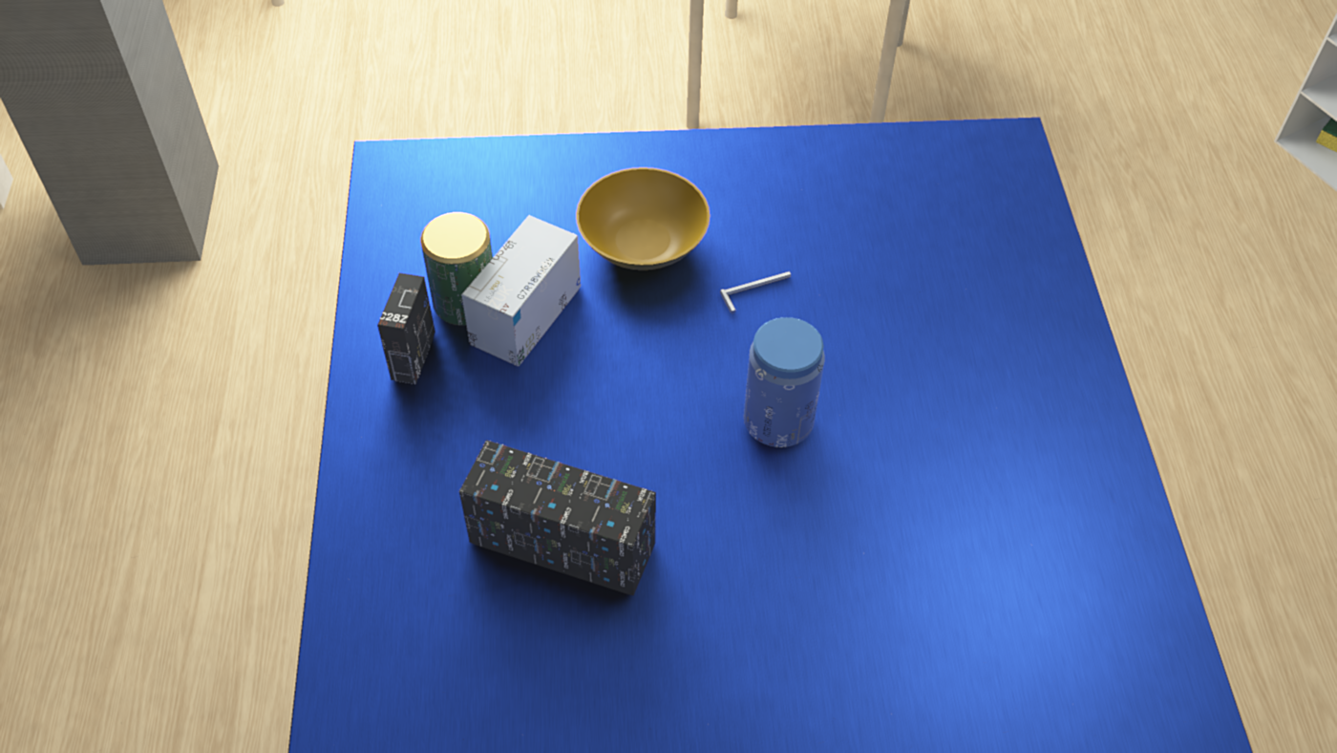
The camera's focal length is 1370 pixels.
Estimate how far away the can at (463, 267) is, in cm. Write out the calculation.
Physical size ≈ 6.5 cm
Opposite edges: (427, 274), (487, 263)
Size in pixels = √((487 - 427)² + (274 - 263)²) = 61 px
Distance from the camera = focal length · physical size / size in pixels = 1370 · 6.5 / 61 = 146.0 cm
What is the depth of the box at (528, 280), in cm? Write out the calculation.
Physical size ≈ 16.0 cm
Opposite edges: (476, 347), (567, 231)
Size in pixels = √((567 - 476)² + (347 - 231)²) = 147 px
Distance from the camera = focal length · physical size / size in pixels = 1370 · 16.0 / 147 = 149.1 cm
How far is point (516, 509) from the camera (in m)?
1.27
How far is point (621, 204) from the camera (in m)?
1.62
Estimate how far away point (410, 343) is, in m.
1.43
